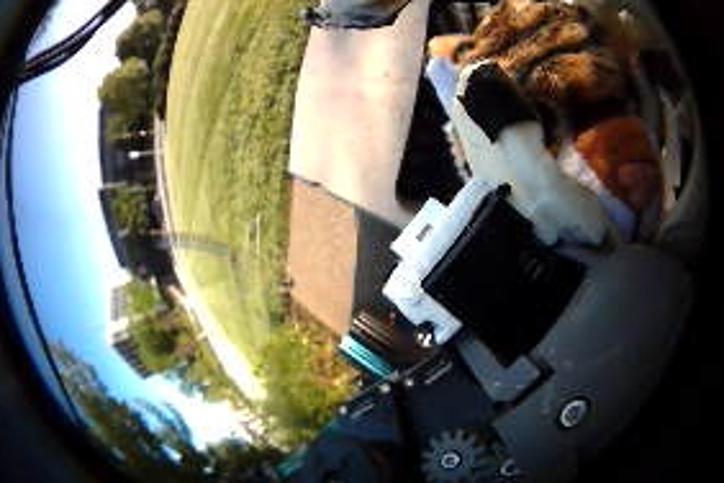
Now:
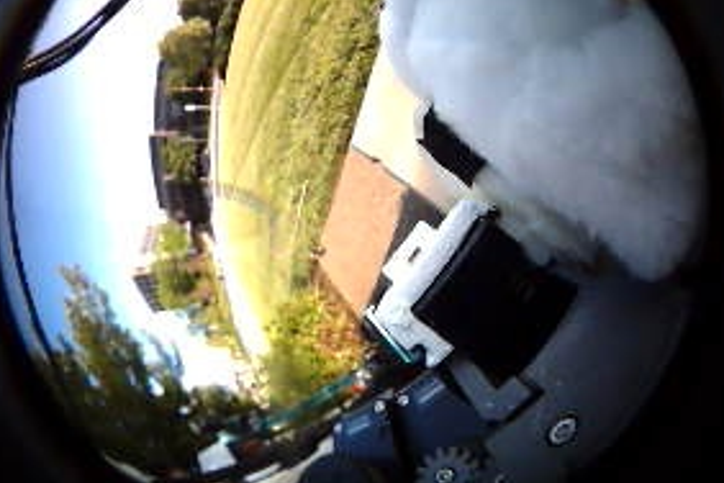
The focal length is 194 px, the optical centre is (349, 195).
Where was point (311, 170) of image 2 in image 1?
[262, 202]
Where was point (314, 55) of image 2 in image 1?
[247, 83]
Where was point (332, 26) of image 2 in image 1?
[261, 52]
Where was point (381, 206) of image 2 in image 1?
[338, 226]
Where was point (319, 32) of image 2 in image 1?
[249, 59]
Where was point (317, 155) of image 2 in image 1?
[264, 185]
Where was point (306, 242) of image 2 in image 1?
[273, 277]
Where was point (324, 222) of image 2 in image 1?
[286, 253]
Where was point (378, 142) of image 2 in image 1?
[315, 165]
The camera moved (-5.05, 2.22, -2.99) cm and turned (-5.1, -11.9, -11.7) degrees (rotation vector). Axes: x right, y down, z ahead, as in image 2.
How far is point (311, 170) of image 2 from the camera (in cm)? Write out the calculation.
In image 1: (262, 202)
Lens distortion: small
Corrected for the turn = (262, 202) rotated by (5.1, 11.9, 11.7) degrees = (308, 172)
Shift in x = 308 - 311 = -3 px, too small to triangulate
Depth by eye: about 199.9 cm
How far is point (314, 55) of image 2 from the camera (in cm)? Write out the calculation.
In image 1: (247, 83)
Lens distortion: too large to triangulate
Depth by eye: about 176.5 cm
